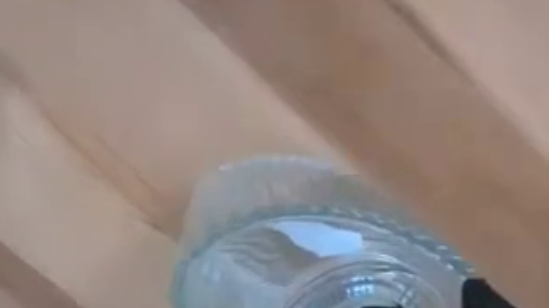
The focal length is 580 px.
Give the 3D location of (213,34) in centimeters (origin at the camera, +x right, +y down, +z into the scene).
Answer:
(-1.6, -3.3, 16.9)

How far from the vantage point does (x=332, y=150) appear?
170 mm

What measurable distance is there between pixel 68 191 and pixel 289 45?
7.7cm

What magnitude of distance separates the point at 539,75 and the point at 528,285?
0.212 ft

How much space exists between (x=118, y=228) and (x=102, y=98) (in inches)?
1.49

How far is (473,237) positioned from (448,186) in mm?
18

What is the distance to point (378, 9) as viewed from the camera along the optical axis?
164mm

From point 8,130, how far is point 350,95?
0.10m

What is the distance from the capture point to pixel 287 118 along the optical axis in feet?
0.56

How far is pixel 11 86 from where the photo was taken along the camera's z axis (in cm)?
17.7

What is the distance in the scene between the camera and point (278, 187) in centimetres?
17.1

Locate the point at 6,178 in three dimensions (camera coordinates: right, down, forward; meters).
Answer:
(-0.076, 0.008, 0.181)

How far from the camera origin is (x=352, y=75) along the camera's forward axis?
167mm

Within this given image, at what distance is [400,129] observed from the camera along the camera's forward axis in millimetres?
167

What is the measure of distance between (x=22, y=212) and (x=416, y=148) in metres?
0.12

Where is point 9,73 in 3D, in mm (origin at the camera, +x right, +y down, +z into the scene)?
(-72, -21, 177)

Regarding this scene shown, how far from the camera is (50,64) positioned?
175 mm

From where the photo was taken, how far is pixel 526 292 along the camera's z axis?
0.17m
